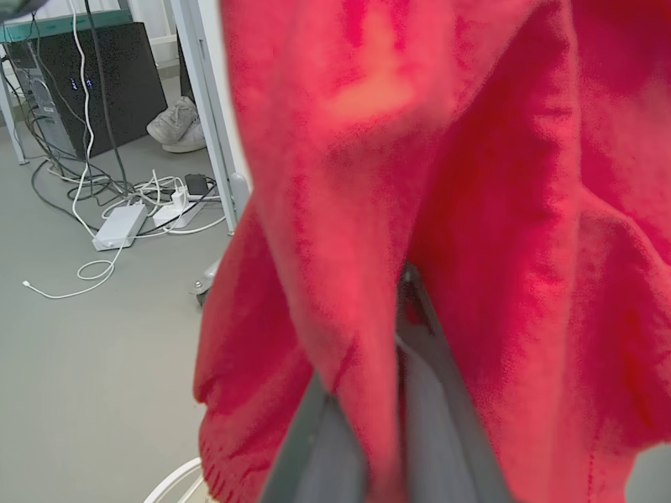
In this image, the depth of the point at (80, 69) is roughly one hundred sixty-two centimetres.
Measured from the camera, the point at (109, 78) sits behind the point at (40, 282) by seventy-three centimetres.
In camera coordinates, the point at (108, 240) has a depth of one hundred eighteen centimetres.
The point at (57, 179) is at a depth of one hundred sixty-five centimetres.
